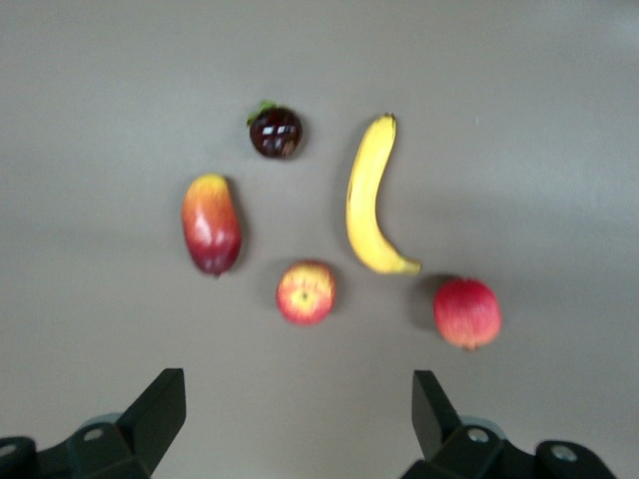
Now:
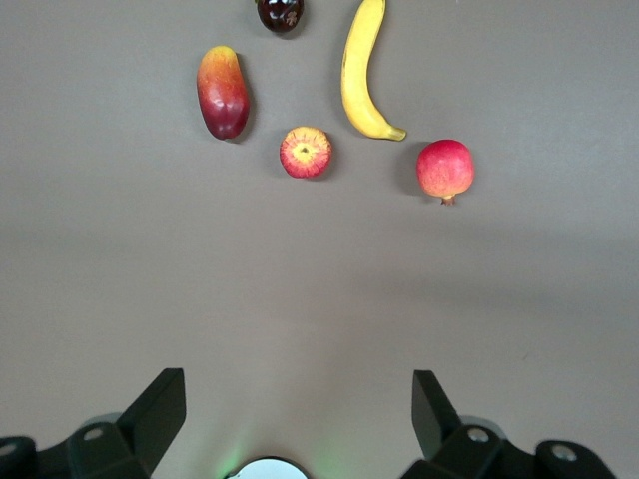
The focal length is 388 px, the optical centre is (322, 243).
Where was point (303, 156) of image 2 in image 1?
[302, 302]
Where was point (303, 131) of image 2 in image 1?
[302, 274]
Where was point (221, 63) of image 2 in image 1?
[208, 197]
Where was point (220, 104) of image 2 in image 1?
[207, 241]
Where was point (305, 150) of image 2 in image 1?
[304, 296]
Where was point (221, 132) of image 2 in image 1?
[209, 269]
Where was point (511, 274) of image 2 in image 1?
[545, 419]
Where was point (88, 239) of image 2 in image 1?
[62, 371]
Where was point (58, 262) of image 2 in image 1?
[28, 397]
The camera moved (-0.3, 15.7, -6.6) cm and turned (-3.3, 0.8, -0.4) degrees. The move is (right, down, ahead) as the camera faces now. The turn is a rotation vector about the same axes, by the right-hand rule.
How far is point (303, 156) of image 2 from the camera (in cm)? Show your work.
In image 1: (302, 302)
Lens distortion: small
Corrected for the turn = (302, 302) rotated by (3.3, -0.8, 0.4) degrees = (296, 279)
Shift in y = 279 - 156 = 123 px
Pixels from centre = 279 - 243 = 36 px
Depth = (focal length · move down - pixels from centre · move ahead) / shift = (388 · 15.7 - 36 · (-6.6)) / 123 = (6091.6 - (-237.6)) / 123 = 6329.2 / 123 = 51.5 cm
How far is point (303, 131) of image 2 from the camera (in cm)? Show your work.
In image 1: (302, 274)
Lens distortion: small
Corrected for the turn = (302, 274) rotated by (3.3, -0.8, 0.4) degrees = (296, 251)
Shift in y = 251 - 131 = 120 px
Pixels from centre = 251 - 243 = 8 px
Depth = (focal length · move down - pixels from centre · move ahead) / shift = (388 · 15.7 - 8 · (-6.6)) / 120 = (6091.6 - (-52.8)) / 120 = 6144.4 / 120 = 51.2 cm
